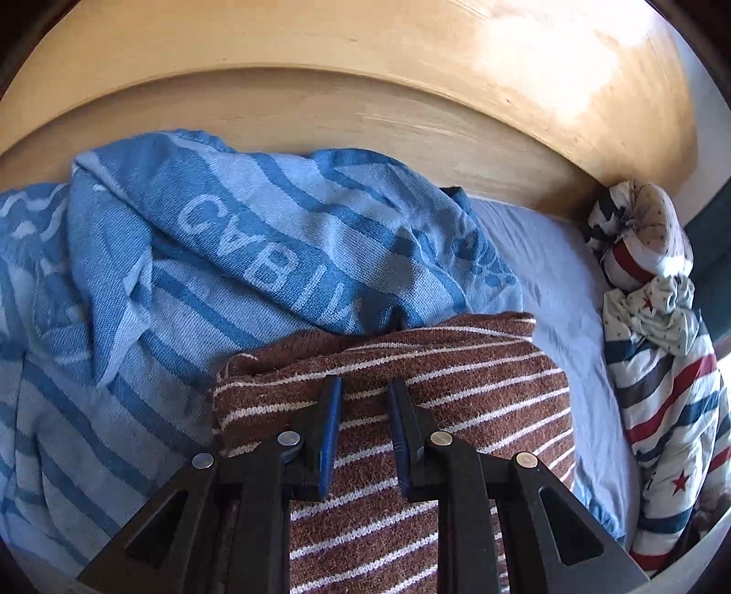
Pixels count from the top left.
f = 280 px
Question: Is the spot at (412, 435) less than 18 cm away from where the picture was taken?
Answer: Yes

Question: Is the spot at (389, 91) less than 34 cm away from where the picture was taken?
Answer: Yes

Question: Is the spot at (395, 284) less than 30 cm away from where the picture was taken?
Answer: Yes

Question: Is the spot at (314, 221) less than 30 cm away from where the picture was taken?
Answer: Yes

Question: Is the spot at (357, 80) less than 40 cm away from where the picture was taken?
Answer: Yes

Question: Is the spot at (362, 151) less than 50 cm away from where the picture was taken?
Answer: Yes

